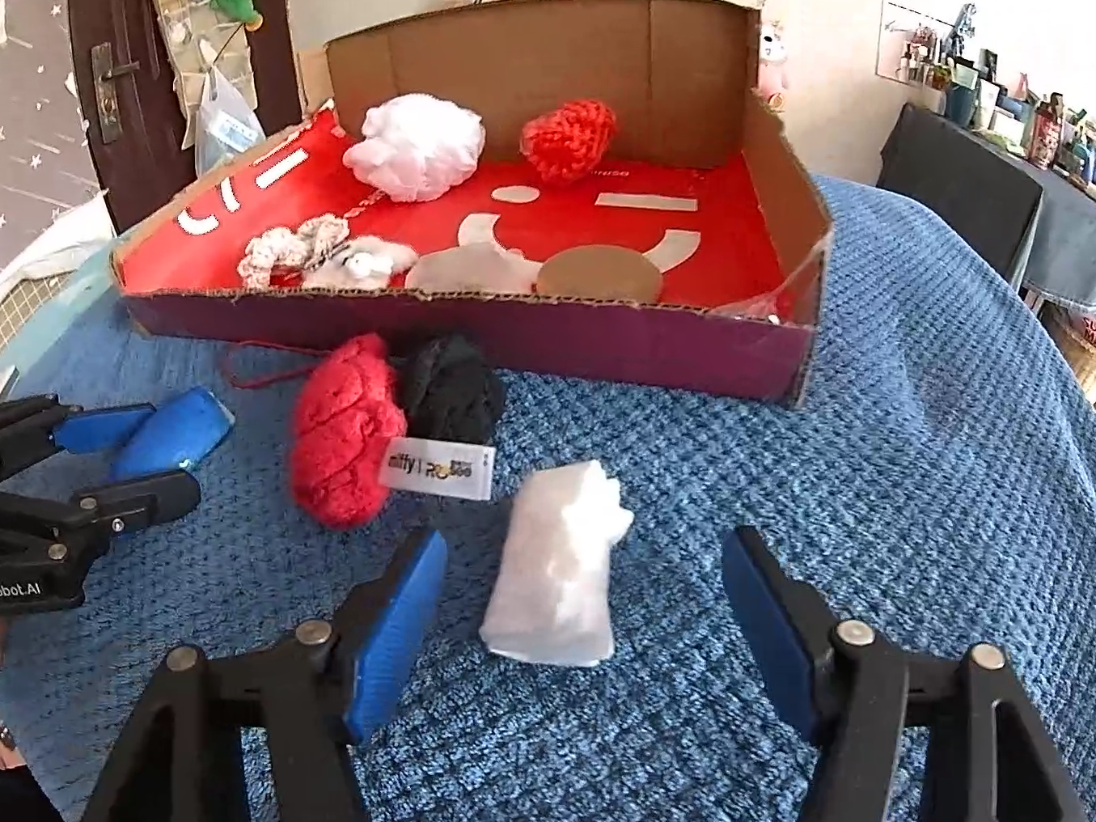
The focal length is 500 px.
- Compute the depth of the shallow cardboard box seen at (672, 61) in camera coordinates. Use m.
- 0.29 m
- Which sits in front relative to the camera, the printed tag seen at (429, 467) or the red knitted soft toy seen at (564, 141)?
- the printed tag
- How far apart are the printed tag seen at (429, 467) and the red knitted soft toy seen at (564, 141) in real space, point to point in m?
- 0.25 m
